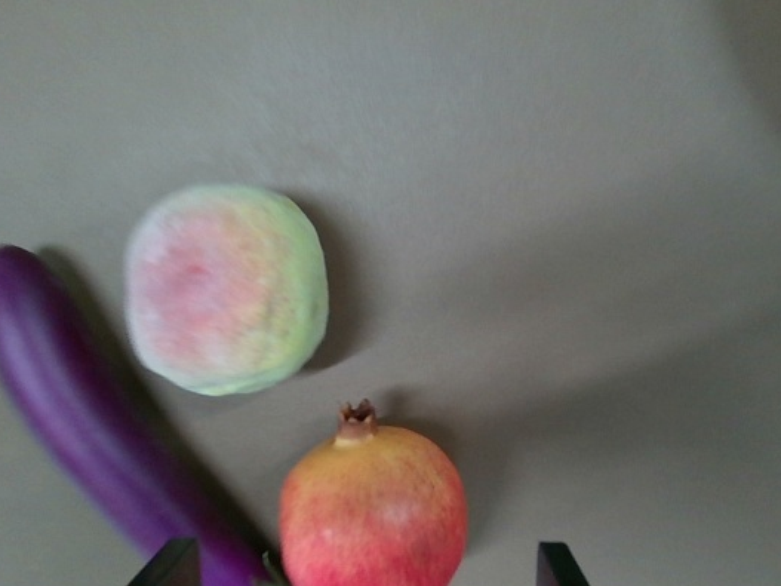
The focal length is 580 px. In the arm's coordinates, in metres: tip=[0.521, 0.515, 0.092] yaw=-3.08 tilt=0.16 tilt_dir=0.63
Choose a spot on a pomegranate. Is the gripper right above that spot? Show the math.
Pomegranate: at (372, 503)
Where the gripper would land: (393, 497)
Offset right in the picture ≈ -0.007 m
Offset up in the picture ≈ -0.002 m
Picture right, in the arm's axes = (cos(yaw), sin(yaw)) = (cos(-3.08), sin(-3.08)) = (-0.998, -0.062)
Picture up, in the arm's axes = (-sin(yaw), cos(yaw)) = (0.062, -0.998)
Move = offset right · picture right + offset up · picture up = -0.007 · (-0.998, -0.062) + (-0.002) · (0.062, -0.998) = (0.007, 0.002) m
Target = tip + move = (0.521, 0.515) + (0.007, 0.002) = (0.528, 0.517) m
Length of the move = √(0.007² + 0.002²) = 0.007 m
Lined up (within 0.02 m)? 0.007 < 0.02, so yes
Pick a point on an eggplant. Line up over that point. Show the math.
Eggplant: at (76, 407)
Where the gripper would land: (393, 497)
Offset right in the picture ≈ -0.138 m
Offset up in the picture ≈ 0.022 m
Picture right, in the arm's axes = (cos(yaw), sin(yaw)) = (cos(-3.08), sin(-3.08)) = (-0.998, -0.062)
Picture up, in the arm's axes = (-sin(yaw), cos(yaw)) = (0.062, -0.998)
Move = offset right · picture right + offset up · picture up = -0.138 · (-0.998, -0.062) + 0.022 · (0.062, -0.998) = (0.139, -0.013) m
Target = tip + move = (0.521, 0.515) + (0.139, -0.013) = (0.660, 0.502) m
Length of the move = √(0.139² + (-0.013)²) = 0.140 m
Lined up before the move (within 0.02 m)? 0.140 ≥ 0.02, so no
